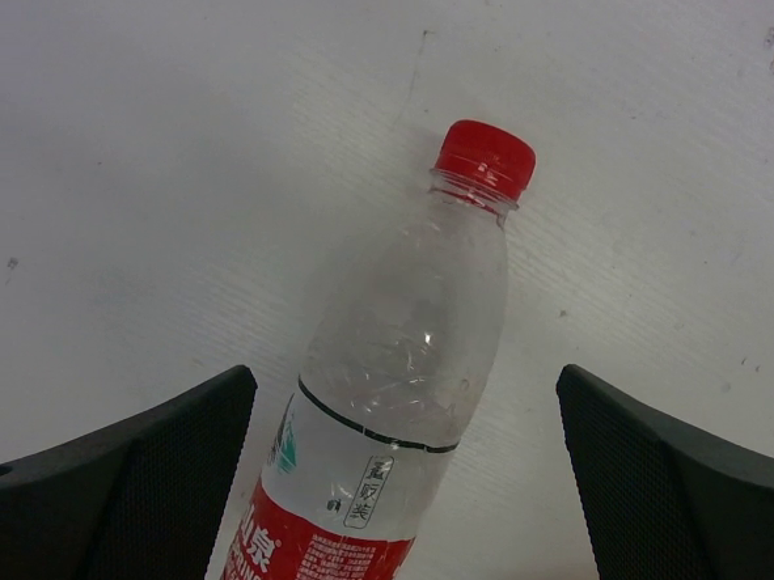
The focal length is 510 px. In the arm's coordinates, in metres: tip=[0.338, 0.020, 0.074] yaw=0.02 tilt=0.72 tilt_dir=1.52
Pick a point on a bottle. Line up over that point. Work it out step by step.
Bottle: at (394, 355)
Spot straight below the gripper: (398, 394)
Error right in the picture ~ -0.001 m
Error up in the picture ~ 0.011 m
Picture right, in the arm's axes = (cos(yaw), sin(yaw)) = (cos(0.02), sin(0.02)) = (1.000, 0.020)
Picture up, in the arm's axes = (-sin(yaw), cos(yaw)) = (-0.020, 1.000)
Move = error right * picture right + error up * picture up = -0.001 * (1.000, 0.020) + 0.011 * (-0.020, 1.000) = (-0.001, 0.011) m
Goal = tip + move = (0.338, 0.020) + (-0.001, 0.011) = (0.337, 0.031) m
Length of the move = sqrt((-0.001)**2 + 0.011**2) = 0.011 m
Lined up before moving (within 0.02 m)? 0.011 < 0.02, so yes
